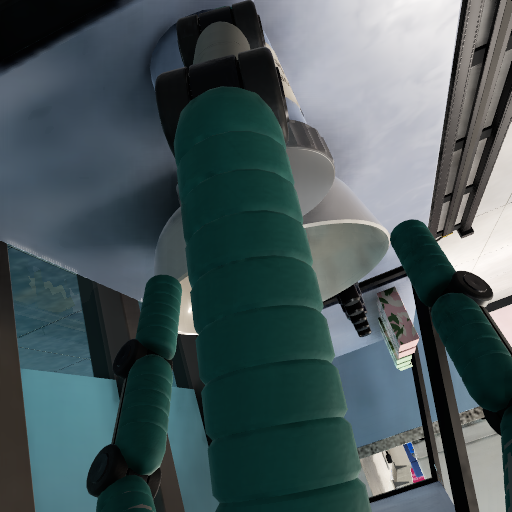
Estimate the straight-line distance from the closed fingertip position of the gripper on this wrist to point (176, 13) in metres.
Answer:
0.119

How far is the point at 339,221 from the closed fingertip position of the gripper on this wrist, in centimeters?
12.0

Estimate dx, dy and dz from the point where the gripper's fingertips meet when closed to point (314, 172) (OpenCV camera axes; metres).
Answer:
(0.022, -0.021, 0.038)

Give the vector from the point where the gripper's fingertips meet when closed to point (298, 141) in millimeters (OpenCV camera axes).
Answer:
(13, -30, 19)

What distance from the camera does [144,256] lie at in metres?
0.433

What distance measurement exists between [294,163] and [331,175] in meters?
0.027

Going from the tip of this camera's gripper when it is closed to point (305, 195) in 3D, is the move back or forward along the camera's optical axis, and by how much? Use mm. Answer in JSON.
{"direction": "forward", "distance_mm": 54}

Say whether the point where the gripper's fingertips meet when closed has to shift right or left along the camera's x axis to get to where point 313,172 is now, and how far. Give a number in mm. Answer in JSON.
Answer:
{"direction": "right", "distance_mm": 21}

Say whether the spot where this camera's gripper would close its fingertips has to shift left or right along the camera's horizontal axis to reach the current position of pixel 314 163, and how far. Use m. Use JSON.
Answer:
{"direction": "right", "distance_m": 0.021}

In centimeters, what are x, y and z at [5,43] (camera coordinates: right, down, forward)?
(-11.7, -9.9, 21.5)

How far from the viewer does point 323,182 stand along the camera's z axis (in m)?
0.224

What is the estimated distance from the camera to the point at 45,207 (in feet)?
1.060

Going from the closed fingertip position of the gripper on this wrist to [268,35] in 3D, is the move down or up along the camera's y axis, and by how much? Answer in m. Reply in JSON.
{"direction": "up", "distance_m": 0.102}

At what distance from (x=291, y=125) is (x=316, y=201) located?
5.2 cm

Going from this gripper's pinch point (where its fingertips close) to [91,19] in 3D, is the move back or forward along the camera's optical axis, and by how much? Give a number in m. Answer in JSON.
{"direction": "forward", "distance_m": 0.041}

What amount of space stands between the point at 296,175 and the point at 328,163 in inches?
0.61

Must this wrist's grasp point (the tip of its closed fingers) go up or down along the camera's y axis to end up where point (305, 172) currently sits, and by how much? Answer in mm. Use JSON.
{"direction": "up", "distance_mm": 20}

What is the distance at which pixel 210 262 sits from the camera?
0.053m

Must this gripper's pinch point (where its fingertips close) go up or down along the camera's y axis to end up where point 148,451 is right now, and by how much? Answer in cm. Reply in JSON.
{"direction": "down", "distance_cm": 7.7}

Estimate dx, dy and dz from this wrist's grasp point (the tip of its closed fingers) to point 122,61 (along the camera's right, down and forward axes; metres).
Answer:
(-0.074, -0.082, 0.062)
